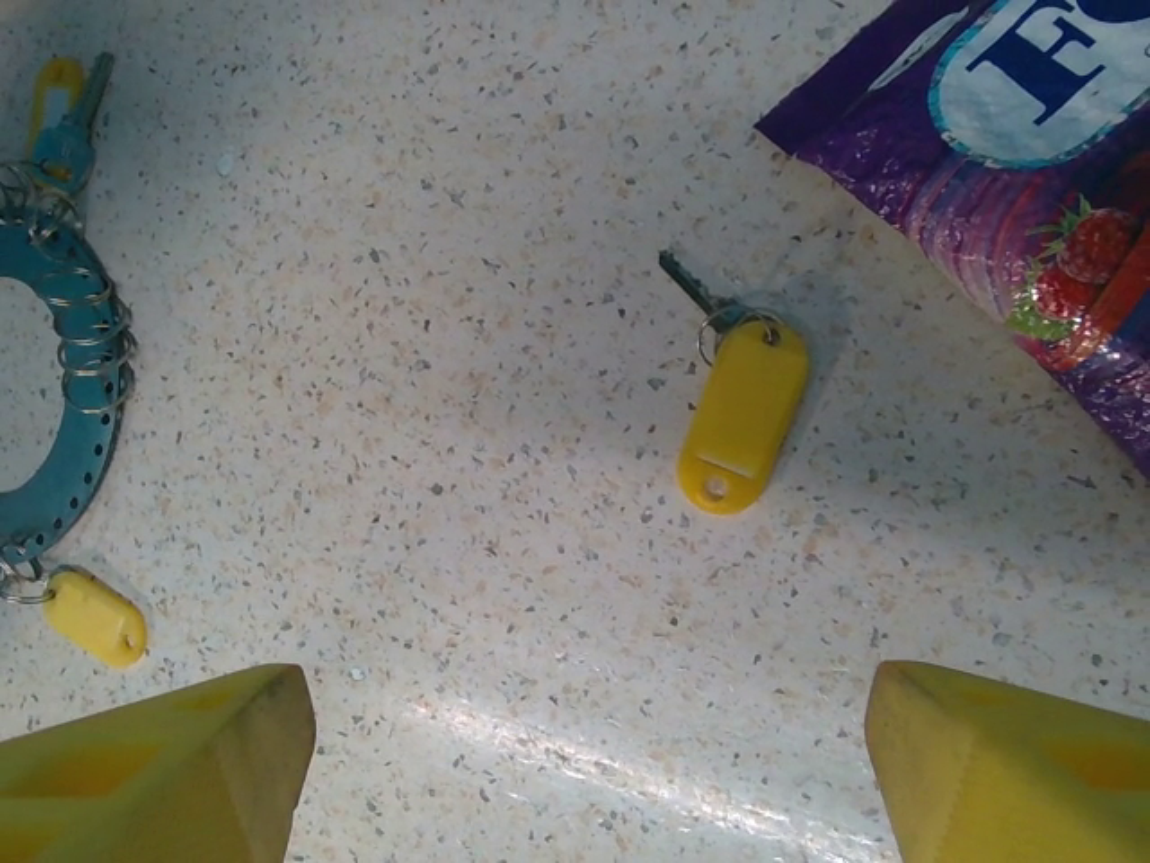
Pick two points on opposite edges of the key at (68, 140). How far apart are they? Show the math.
Physical size ≈ 4.8 cm
Edge pixels: (53, 186), (94, 63)
Apparent size = √((94 - 53)² + (186 - 63)²) = 130 px
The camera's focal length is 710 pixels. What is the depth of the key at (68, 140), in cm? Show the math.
Depth = focal length × physical size / apparent size = 710 × 4.8 / 130 = 26.2 cm
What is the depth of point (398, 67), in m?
0.21
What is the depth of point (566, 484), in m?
0.19
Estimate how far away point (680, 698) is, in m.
0.18
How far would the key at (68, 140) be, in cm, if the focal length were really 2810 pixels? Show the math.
Depth = focal length × physical size / apparent size = 2810 × 4.8 / 130 = 103.8 cm
